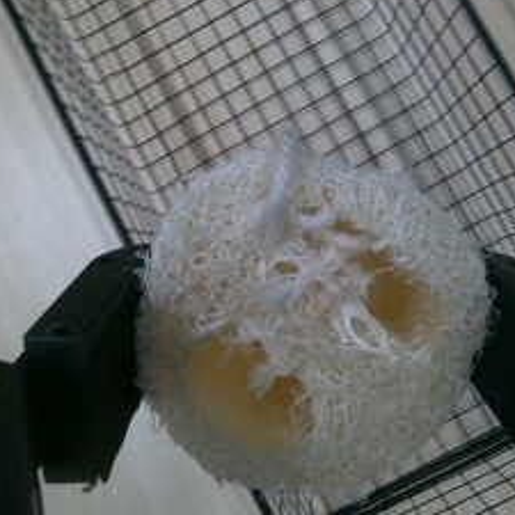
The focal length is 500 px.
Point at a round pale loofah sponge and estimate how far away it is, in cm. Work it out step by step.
Location: (314, 310)
Endpoints: (145, 277), (467, 374)
Size in the image = sqrt((467 - 145)^2 + (374 - 277)^2) = 336 px
True size: about 5.1 cm
Depth = focal length * true size / size in the image = 500 * 5.1 / 336 = 7.6 cm
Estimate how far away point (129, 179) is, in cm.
25.8
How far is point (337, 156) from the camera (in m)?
0.25
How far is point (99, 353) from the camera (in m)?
0.07
